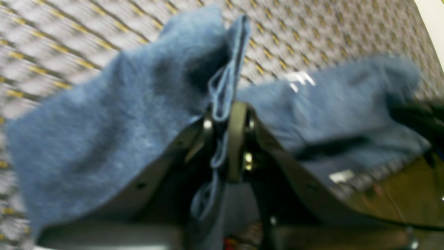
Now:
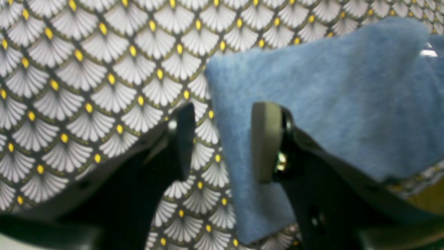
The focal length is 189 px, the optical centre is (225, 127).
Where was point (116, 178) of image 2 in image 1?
on the gripper
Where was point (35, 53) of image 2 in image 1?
out of view
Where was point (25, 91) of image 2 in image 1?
out of view
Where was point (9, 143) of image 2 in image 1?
out of view
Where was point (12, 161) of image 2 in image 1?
out of view
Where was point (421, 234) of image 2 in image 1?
on the gripper
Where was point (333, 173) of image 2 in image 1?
on the gripper
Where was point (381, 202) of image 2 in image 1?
on the gripper
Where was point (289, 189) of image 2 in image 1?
on the gripper
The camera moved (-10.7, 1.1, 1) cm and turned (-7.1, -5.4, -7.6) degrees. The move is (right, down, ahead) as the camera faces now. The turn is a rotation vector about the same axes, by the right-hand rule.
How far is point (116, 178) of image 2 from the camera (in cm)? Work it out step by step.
In image 1: it moves with the camera, so can't triangulate
Depth by eye ≈ 6.3 cm
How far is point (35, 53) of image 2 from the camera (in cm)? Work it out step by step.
In image 1: out of view, so can't triangulate
Depth by eye ≈ 13.8 cm
